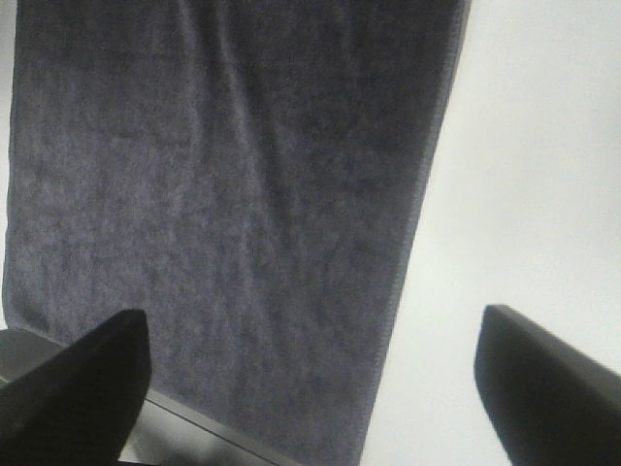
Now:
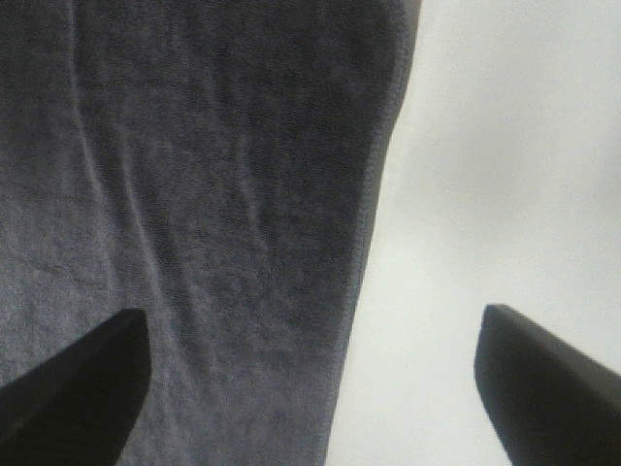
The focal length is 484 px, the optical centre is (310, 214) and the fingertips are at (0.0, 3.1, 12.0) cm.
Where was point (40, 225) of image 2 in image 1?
[124, 90]
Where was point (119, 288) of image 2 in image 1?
[204, 140]
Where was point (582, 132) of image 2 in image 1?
out of view
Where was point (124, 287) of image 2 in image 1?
[209, 139]
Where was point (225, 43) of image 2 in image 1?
out of view
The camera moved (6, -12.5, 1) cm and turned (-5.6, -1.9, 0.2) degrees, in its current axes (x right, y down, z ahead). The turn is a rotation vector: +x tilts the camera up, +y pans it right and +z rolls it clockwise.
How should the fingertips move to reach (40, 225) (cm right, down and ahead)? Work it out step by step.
In image 1: (124, 90)
Lens distortion: small
With the camera's turn undone = (124, 90) rotated by (5.6, 1.9, -0.2) degrees = (136, 41)
Shift in y = 41 - 225 = -184 px
Pixels from centre = 41 - 214 = -173 px
Depth = (focal length · move down - pixels from centre · move ahead) / shift = (484 · (-12.5) - (-173) · 1) / (-184) = (-6050 - (-173)) / (-184) = -5877 / (-184) = 31.9 cm
Right of the camera ≈ -17.5 cm
Down from the camera ≈ 0.7 cm
Offset = (right, down, depth) - fingertips = (-17.5, 0.7, 31.9) - (0.0, 3.1, 12.0) = (-17.5, -2.4, 19.9) cm
Between the fingers? no
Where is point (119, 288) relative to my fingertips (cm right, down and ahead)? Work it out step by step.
In image 1: (204, 140)
Lens distortion: small
With the camera's turn undone = (204, 140) rotated by (5.6, 1.9, -0.2) degrees = (218, 92)
Shift in y = 92 - 288 = -196 px
Pixels from centre = 92 - 214 = -122 px
Depth = (focal length · move down - pixels from centre · move ahead) / shift = (484 · (-12.5) - (-122) · 1) / (-196) = (-6050 - (-122)) / (-196) = -5928 / (-196) = 30.2 cm
Right of the camera ≈ -11.8 cm
Down from the camera ≈ 4.6 cm
Offset = (right, down, depth) - fingertips = (-11.8, 4.6, 30.2) - (0.0, 3.1, 12.0) = (-11.8, 1.5, 18.2) cm
Between the fingers? no
